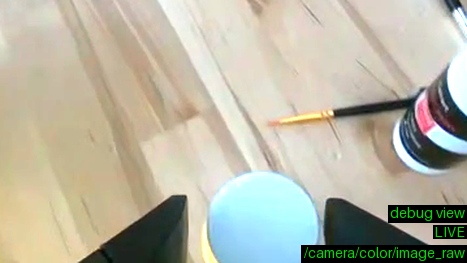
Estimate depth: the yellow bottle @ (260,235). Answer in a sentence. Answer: The estimated depth of the yellow bottle @ (260,235) from the camera is 10cm.
